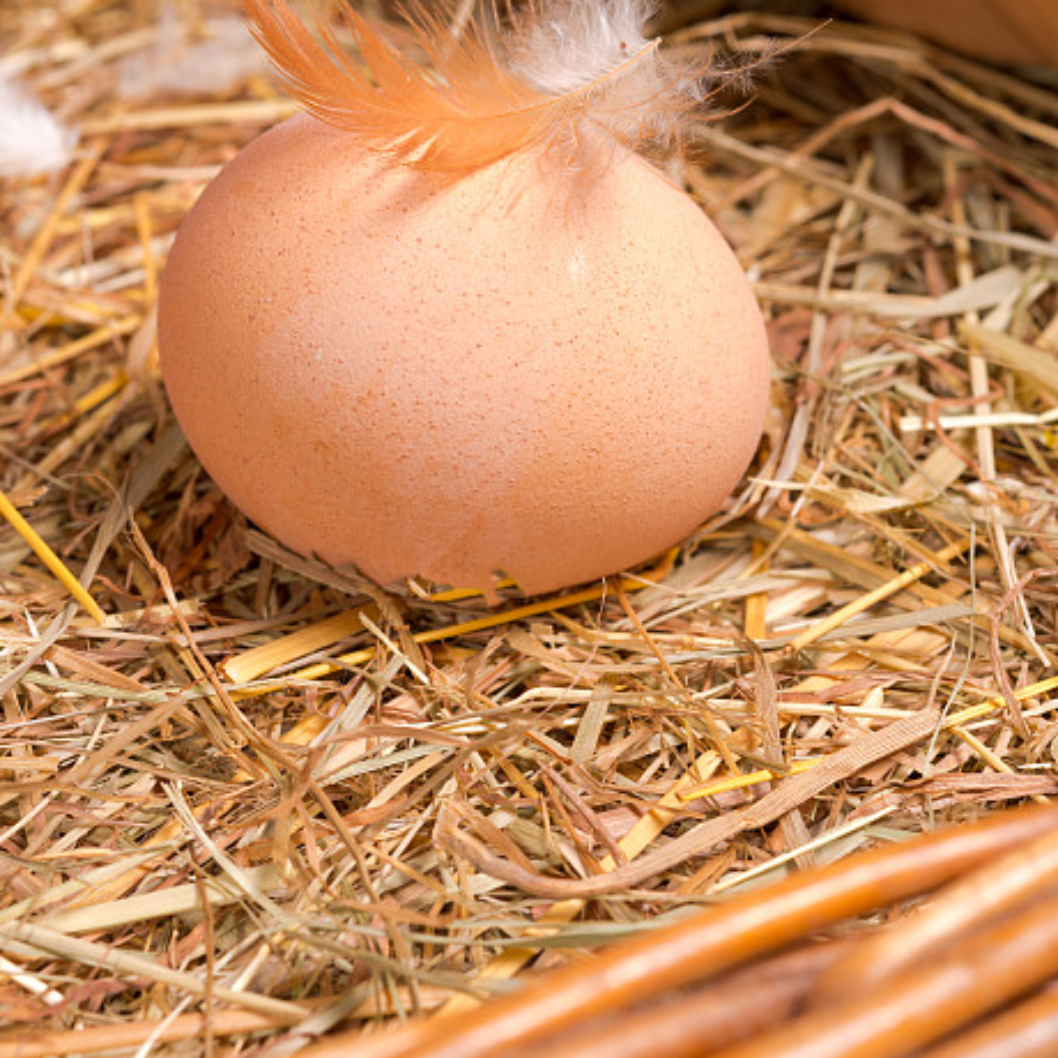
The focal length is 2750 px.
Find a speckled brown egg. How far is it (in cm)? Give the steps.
Location: (463, 362)
Edges: (164, 311), (762, 408)
Apparent span = √((762 - 164)² + (408 - 311)²) = 606 px
Real span ≈ 5.4 cm
Distance = focal length · real span / apparent span = 2750 · 5.4 / 606 = 24.5 cm
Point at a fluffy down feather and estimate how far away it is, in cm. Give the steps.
Location: (507, 67)
Edges: (281, 77), (737, 67)
Apparent span = √((737 - 281)² + (77 - 67)²) = 456 px
Real span ≈ 4.2 cm
Distance = focal length · real span / apparent span = 2750 · 4.2 / 456 = 25.3 cm
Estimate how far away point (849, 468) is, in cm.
28.1
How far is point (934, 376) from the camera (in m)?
0.291
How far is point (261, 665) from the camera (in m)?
0.260
